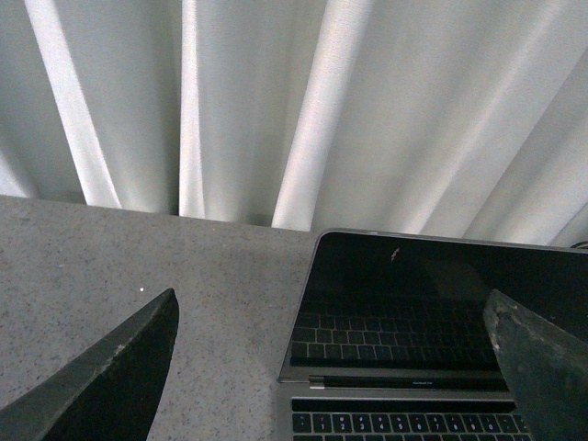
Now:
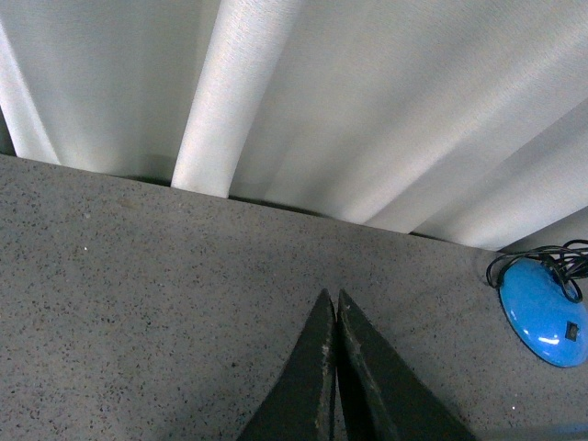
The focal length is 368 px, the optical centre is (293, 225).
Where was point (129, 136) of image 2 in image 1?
[246, 194]
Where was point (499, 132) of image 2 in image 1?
[489, 150]
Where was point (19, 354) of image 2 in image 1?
[197, 319]
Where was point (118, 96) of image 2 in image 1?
[243, 167]
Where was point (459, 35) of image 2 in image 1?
[443, 97]
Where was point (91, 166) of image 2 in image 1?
[223, 217]
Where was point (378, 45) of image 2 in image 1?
[394, 112]
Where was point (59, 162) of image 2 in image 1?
[204, 216]
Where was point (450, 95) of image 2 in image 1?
[449, 134]
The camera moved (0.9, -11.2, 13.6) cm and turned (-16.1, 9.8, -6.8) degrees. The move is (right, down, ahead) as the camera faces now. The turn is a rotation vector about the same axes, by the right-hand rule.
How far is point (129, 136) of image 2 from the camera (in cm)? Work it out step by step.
Match in image 1: (246, 194)
Lens distortion: small
Without the rotation = (246, 194) rotated by (16.1, -9.8, 6.8) degrees = (185, 71)
Shift in y = 71 - 136 = -65 px
Pixels from centre = 71 - 225 = -154 px
Depth = (focal length × move down - pixels from centre × move ahead) / shift = (368 × (-11.2) - (-154) × 13.6) / (-65) = (-4121.6 - (-2094.4)) / (-65) = -2027.2 / (-65) = 31.2 cm
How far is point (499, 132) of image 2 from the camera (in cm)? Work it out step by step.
Match in image 1: (489, 150)
Lens distortion: small
Without the rotation = (489, 150) rotated by (16.1, -9.8, 6.8) degrees = (441, 65)
Shift in y = 65 - 132 = -67 px
Pixels from centre = 65 - 225 = -160 px
Depth = (focal length × move down - pixels from centre × move ahead) / shift = (368 × (-11.2) - (-160) × 13.6) / (-67) = (-4121.6 - (-2176)) / (-67) = -1945.6 / (-67) = 29.0 cm
